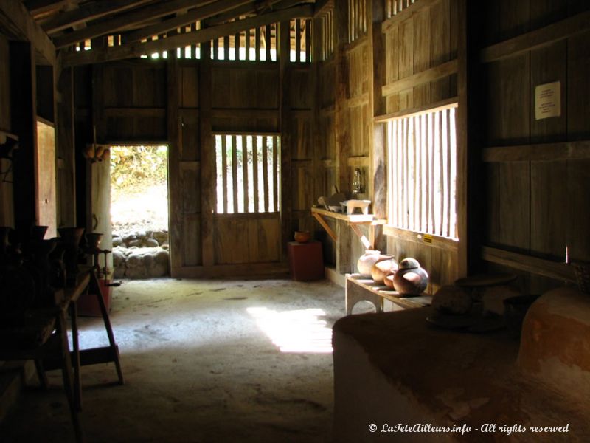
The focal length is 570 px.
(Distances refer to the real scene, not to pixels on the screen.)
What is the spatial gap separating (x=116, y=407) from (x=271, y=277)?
17.6 ft

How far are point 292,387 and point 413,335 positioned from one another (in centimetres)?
173

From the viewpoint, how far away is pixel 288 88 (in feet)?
31.9

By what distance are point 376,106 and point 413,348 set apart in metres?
4.49

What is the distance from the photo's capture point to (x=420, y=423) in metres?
2.36

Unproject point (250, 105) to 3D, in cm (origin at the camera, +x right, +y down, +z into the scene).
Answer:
(-76, -199, 969)

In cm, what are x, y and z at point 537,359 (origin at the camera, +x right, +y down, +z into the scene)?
(106, 60, 249)

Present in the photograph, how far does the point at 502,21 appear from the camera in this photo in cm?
464

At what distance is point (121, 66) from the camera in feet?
30.0

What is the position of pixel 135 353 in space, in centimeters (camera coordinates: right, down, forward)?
(-158, 131, 562)

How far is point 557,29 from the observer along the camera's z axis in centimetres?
393

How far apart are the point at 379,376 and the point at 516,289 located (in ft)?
4.79

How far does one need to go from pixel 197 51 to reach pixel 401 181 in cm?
460

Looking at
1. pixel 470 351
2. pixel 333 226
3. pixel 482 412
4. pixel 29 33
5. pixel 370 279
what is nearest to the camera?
pixel 482 412

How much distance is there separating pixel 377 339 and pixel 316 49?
7.37m

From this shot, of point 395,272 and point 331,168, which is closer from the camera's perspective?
point 395,272

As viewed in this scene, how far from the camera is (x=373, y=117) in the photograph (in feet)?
23.0

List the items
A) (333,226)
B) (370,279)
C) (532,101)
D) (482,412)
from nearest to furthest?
(482,412)
(532,101)
(370,279)
(333,226)

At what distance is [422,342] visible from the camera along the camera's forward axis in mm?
3121

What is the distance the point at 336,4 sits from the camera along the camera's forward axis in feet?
27.0

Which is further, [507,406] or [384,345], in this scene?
[384,345]

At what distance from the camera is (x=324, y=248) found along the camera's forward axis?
32.3ft

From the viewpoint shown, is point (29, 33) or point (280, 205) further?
point (280, 205)
